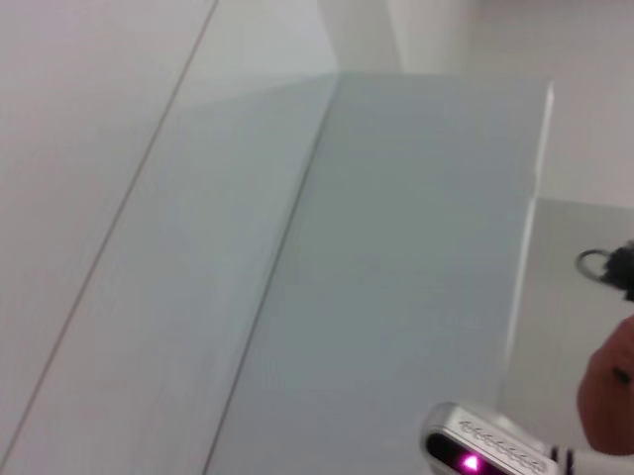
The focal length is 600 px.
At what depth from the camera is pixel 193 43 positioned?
75.7cm

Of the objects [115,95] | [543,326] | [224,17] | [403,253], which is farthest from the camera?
[543,326]

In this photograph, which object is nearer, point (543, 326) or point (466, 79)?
point (466, 79)

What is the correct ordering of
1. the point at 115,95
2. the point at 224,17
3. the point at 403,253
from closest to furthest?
the point at 115,95 → the point at 224,17 → the point at 403,253

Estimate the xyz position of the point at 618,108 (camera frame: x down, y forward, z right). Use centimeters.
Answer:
(-44.7, 205.9, 104.1)

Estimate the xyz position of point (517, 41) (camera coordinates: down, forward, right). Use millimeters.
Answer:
(-741, 2260, 768)

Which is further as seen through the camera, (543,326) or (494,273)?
(543,326)

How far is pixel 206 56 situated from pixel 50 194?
11.94 inches

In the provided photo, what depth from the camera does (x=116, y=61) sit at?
644 mm

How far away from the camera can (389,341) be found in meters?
0.920

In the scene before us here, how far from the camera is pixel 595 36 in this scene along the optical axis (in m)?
2.185

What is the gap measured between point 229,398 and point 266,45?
550 millimetres

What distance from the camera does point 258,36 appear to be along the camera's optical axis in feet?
2.943

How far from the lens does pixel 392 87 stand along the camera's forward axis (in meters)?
1.124

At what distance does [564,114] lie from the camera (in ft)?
6.885

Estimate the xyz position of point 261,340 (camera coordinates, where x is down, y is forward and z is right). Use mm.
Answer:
(164, 979, -80)

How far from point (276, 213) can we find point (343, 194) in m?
0.126

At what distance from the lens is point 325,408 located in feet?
2.968

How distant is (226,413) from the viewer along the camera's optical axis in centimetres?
94.2

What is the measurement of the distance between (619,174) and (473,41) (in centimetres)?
74.4

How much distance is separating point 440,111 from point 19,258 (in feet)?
2.473

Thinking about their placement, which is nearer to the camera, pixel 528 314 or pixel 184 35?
pixel 184 35

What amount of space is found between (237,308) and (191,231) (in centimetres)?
18.2
